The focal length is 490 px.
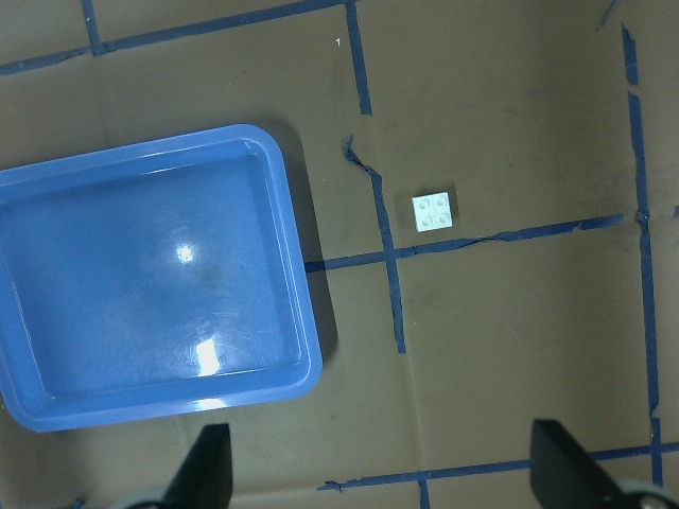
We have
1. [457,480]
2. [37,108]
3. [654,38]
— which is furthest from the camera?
[457,480]

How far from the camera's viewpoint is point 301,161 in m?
0.47

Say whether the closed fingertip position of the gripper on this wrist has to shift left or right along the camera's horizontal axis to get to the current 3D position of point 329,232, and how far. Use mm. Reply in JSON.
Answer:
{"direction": "left", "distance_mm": 27}

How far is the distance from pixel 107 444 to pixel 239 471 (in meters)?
0.15

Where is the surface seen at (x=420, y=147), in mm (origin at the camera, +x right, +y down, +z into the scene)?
(71, -97, 463)

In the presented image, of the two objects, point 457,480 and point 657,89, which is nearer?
point 657,89

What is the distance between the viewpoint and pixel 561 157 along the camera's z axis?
1.496 ft

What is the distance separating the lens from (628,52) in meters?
0.44

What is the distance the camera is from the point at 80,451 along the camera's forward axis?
544 mm

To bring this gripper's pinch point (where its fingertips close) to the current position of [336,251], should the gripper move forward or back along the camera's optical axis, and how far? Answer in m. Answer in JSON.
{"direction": "forward", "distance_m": 0.326}

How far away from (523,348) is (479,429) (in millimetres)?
98

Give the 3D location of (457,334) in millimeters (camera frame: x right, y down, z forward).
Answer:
(112, 84, 492)

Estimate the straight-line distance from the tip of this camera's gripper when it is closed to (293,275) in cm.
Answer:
30.6

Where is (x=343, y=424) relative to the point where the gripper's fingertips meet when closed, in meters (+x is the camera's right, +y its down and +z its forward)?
(-0.014, 0.123, 0.357)

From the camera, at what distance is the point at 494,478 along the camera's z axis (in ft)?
1.70

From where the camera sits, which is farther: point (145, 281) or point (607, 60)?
point (145, 281)

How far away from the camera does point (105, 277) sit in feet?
1.65

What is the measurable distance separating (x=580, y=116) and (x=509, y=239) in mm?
128

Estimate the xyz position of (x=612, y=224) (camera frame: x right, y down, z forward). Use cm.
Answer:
(25.3, -2.5, 46.3)

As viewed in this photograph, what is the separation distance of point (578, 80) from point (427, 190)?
6.57 inches

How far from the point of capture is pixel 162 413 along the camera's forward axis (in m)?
0.49

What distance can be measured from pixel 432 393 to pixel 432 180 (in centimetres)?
21.7

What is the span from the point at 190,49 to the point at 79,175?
16.1 centimetres

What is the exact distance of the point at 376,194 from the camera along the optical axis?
473mm

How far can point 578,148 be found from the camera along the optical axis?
0.45m

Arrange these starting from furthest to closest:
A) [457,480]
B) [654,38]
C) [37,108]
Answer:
[457,480], [37,108], [654,38]
